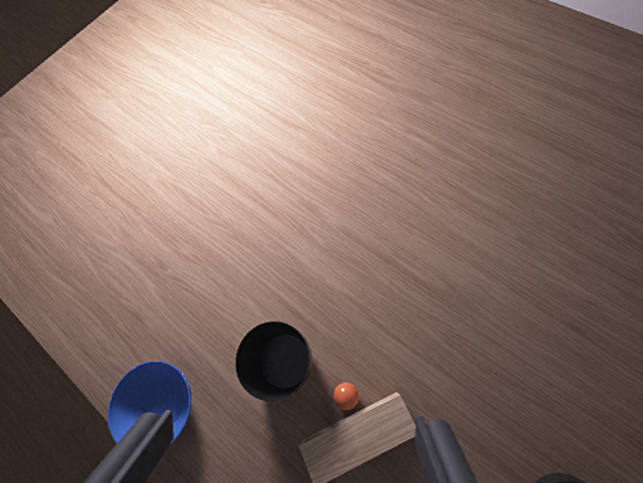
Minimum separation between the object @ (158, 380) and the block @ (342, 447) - 5.9 inches
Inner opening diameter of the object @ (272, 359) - 3.5 inches
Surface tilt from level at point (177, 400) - 2°
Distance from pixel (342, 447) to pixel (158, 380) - 10.9 inches
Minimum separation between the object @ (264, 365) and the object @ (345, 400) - 1.6 inches
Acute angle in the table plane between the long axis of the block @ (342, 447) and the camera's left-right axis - 25°
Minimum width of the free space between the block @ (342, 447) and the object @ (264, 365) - 2.2 inches
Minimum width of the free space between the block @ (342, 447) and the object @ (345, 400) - 0.3 inches
